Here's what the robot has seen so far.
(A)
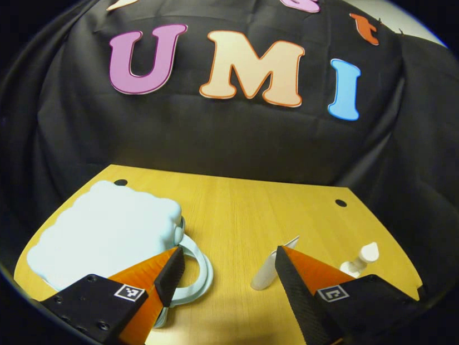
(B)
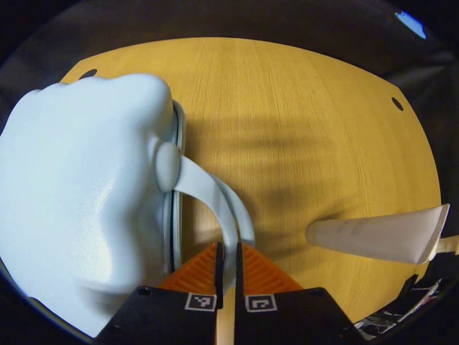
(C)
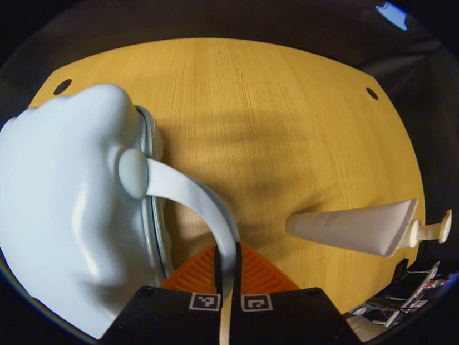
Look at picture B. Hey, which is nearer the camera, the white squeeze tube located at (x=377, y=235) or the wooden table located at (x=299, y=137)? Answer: The white squeeze tube
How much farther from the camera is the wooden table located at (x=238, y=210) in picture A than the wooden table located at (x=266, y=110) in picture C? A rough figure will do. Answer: 25 centimetres
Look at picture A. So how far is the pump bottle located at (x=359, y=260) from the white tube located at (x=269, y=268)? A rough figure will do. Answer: Around 14 centimetres
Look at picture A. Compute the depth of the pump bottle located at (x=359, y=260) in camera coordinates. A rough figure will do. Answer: Around 17 centimetres
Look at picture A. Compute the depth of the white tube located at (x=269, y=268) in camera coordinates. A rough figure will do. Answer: Around 22 centimetres
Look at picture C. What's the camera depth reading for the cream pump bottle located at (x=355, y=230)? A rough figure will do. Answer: Around 9 centimetres
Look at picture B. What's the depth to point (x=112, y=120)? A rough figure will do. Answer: Around 9 centimetres
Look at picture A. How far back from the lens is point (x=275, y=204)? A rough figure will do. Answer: Around 53 centimetres
